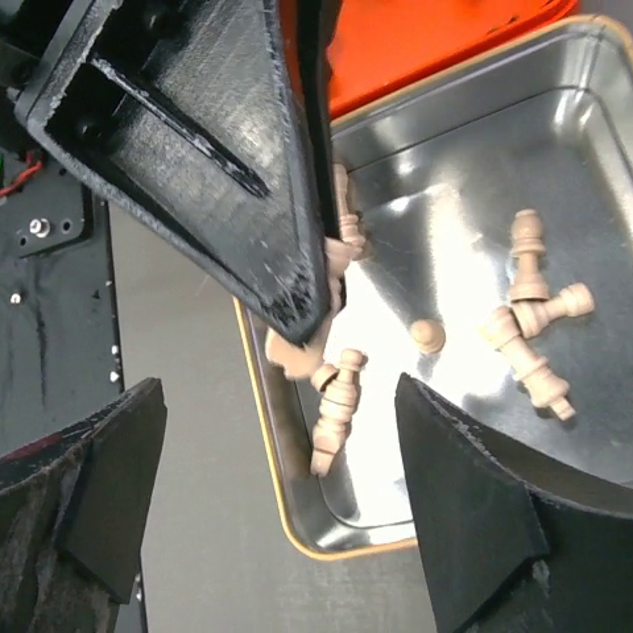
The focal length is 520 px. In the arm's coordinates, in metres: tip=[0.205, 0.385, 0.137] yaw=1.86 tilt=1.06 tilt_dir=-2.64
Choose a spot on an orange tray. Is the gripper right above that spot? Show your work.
Orange tray: pixel (389, 45)
Going straight down, the gripper lands at: (369, 393)
Offset right in the image ≈ 0.016 m
Offset up in the image ≈ 0.189 m
Image right, in the arm's axes = (cos(yaw), sin(yaw)) = (cos(1.86), sin(1.86)) = (-0.285, 0.958)
Image up, in the arm's axes = (-sin(yaw), cos(yaw)) = (-0.958, -0.285)
Move = offset right × image right + offset up × image up = 0.016 × (-0.285, 0.958) + 0.189 × (-0.958, -0.285) = (-0.186, -0.039) m
Target = tip + move = (0.205, 0.385) + (-0.186, -0.039) = (0.019, 0.346) m
Distance to move = √((-0.186)² + (-0.039)²) = 0.190 m
Lined up (within 0.02 m)? 0.190 ≥ 0.02, so no
